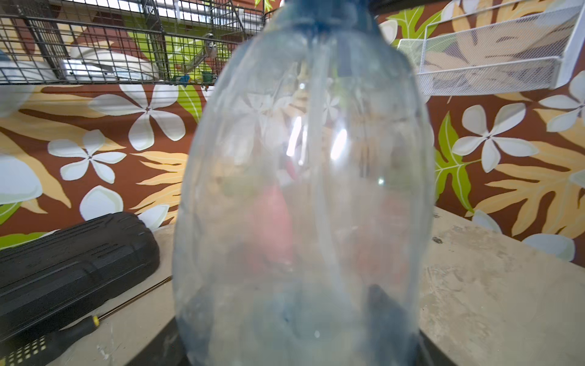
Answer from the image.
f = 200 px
1. Identify whichever of point (x=533, y=163) and point (x=519, y=297) lies farther from the camera.
(1) point (x=533, y=163) (2) point (x=519, y=297)
1
2. Depth to point (x=127, y=149), please.
(1) 247 mm (2) 400 mm
2
3. What is the depth value of point (x=501, y=154)?
(1) 4048 mm (2) 1969 mm (3) 466 mm (4) 958 mm
3
